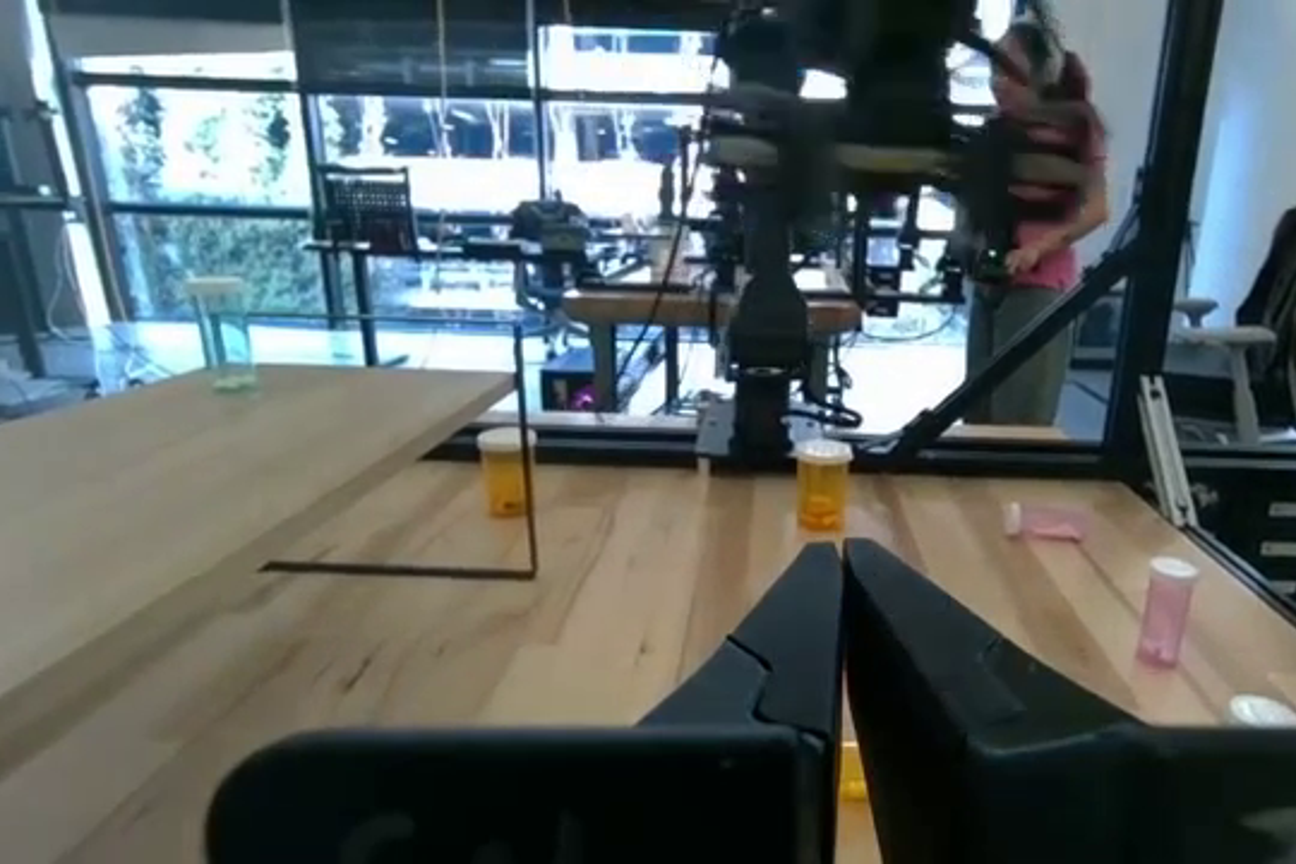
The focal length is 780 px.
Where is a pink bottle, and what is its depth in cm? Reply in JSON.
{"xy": [1172, 574], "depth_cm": 44.6}
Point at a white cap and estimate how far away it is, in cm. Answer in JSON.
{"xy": [819, 452], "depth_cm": 63.3}
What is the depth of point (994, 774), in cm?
5.1
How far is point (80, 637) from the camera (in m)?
0.193
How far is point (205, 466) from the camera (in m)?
0.314
